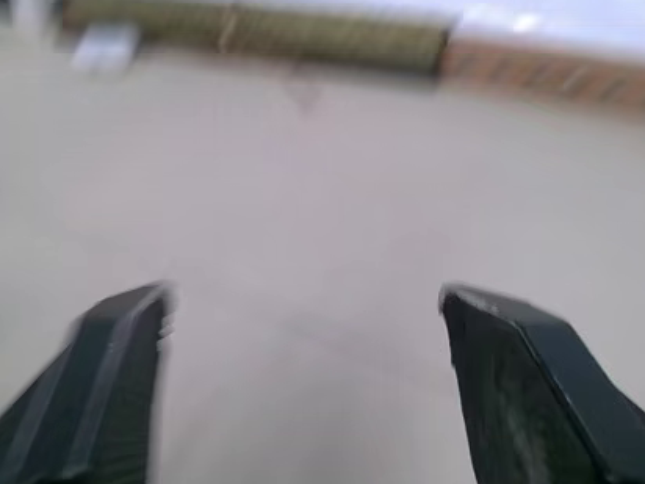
Work out how far the spot at (147, 71) is from the camera's viewpoint. It's 0.571 meters away.
At what distance from the camera does the spot at (313, 24) appear? Roughly 0.567 meters from the viewpoint.
Given 0.03 meters, is the spot at (581, 395) nearer the camera than that? True or false? False
From the camera, how far is the spot at (478, 447)? About 0.087 meters.
Check: the spot at (492, 392) nearer than 0.07 meters to camera? True or false? False
Along the viewing direction, how far away is the spot at (138, 458)? Maybe 0.072 meters.
